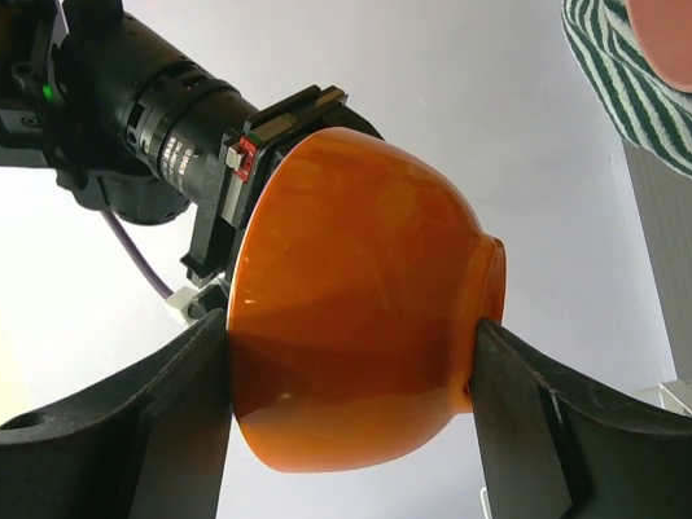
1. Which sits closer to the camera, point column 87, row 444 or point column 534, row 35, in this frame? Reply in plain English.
Point column 87, row 444 is nearer.
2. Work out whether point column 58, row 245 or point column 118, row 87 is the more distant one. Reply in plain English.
My answer is point column 58, row 245.
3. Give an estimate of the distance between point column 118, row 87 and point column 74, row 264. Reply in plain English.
It's about 55.3 centimeters.
